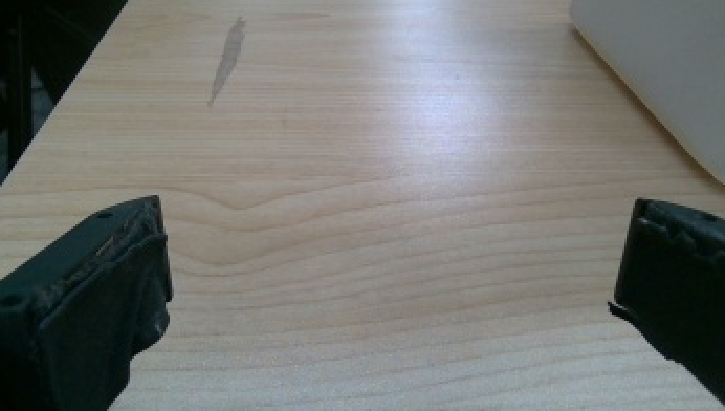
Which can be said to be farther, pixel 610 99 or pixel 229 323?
pixel 610 99

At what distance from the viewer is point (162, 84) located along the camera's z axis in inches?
8.65

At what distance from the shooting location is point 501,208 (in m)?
0.169

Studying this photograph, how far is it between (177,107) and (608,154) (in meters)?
0.191

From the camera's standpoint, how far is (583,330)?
13.5cm

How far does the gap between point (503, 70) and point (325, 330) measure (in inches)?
6.92

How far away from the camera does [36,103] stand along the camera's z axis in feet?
3.673

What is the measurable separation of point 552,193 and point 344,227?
0.081 m

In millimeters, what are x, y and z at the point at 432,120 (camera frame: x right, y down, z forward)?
(31, -38, 207)

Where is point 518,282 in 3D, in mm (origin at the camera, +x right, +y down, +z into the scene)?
(49, 24, 146)

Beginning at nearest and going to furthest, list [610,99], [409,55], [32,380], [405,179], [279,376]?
1. [32,380]
2. [279,376]
3. [405,179]
4. [610,99]
5. [409,55]

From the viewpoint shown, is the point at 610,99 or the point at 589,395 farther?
the point at 610,99

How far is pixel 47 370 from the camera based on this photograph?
0.178 feet

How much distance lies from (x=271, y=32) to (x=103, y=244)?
223 millimetres

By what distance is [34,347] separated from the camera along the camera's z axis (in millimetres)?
53

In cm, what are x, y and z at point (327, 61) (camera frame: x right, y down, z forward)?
(-1.9, -7.6, 24.1)

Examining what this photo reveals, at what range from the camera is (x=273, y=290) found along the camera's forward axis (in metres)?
0.140

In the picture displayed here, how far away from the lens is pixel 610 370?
0.127 metres

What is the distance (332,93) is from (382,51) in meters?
0.051

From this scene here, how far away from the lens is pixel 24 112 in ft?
3.238

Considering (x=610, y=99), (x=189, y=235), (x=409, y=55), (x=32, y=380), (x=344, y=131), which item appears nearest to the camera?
(x=32, y=380)

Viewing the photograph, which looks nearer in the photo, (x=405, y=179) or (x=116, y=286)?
(x=116, y=286)

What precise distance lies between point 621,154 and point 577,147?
0.018 metres
